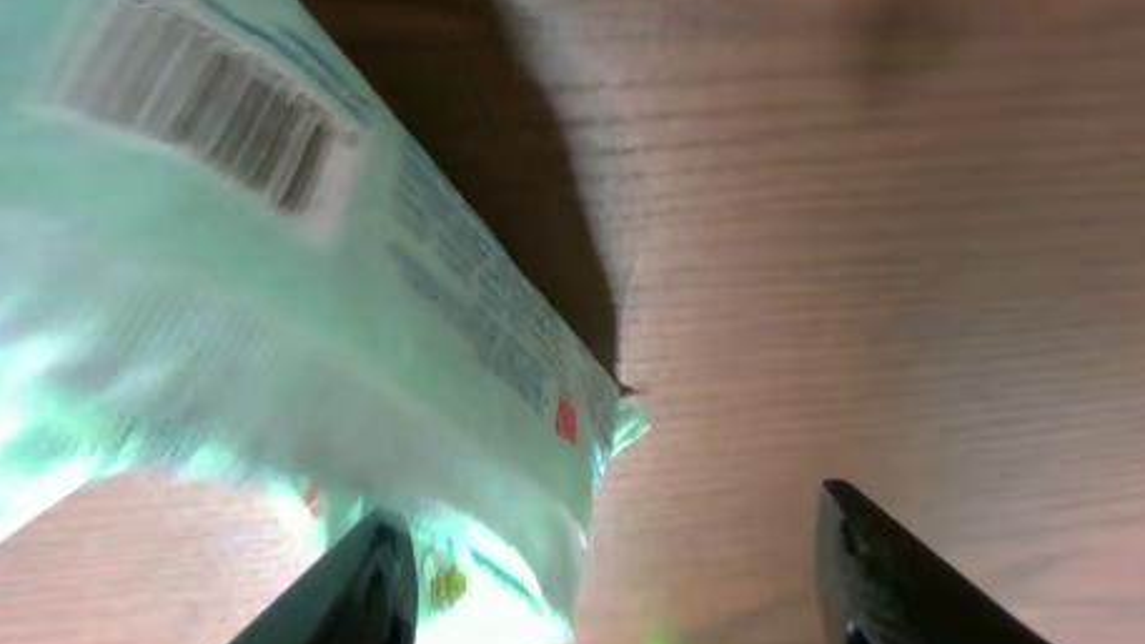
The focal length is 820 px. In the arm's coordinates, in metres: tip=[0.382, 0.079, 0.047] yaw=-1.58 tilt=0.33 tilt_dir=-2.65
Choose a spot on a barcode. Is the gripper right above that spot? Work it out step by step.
Barcode: pixel (161, 78)
Spot straight below the gripper: (538, 249)
Offset right in the image ≈ -0.039 m
Offset up in the image ≈ 0.049 m
Image right, in the arm's axes = (cos(yaw), sin(yaw)) = (cos(-1.58), sin(-1.58)) = (-0.009, -1.000)
Image up, in the arm's axes = (-sin(yaw), cos(yaw)) = (1.000, -0.009)
Move = offset right * image right + offset up * image up = -0.039 * (-0.009, -1.000) + 0.049 * (1.000, -0.009) = (0.049, 0.039) m
Target = tip + move = (0.382, 0.079) + (0.049, 0.039) = (0.431, 0.118) m
Distance to move = sqrt(0.049^2 + 0.039^2) = 0.063 m
Lined up (within 0.02 m)? 0.063 >= 0.02, so no
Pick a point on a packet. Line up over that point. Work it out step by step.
Packet: pixel (174, 276)
Spot straight below the gripper: (538, 249)
Offset right in the image ≈ -0.039 m
Offset up in the image ≈ 0.035 m, ignoring height (the point only appears below the landing spot because of the viewpoint)
Image right, in the arm's axes = (cos(yaw), sin(yaw)) = (cos(-1.58), sin(-1.58)) = (-0.009, -1.000)
Image up, in the arm's axes = (-sin(yaw), cos(yaw)) = (1.000, -0.009)
Move = offset right * image right + offset up * image up = -0.039 * (-0.009, -1.000) + 0.035 * (1.000, -0.009) = (0.035, 0.039) m
Target = tip + move = (0.382, 0.079) + (0.035, 0.039) = (0.417, 0.118) m
Distance to move = sqrt(0.035^2 + 0.039^2) = 0.052 m
Already lined up (within 0.02 m)? 0.052 >= 0.02, so no
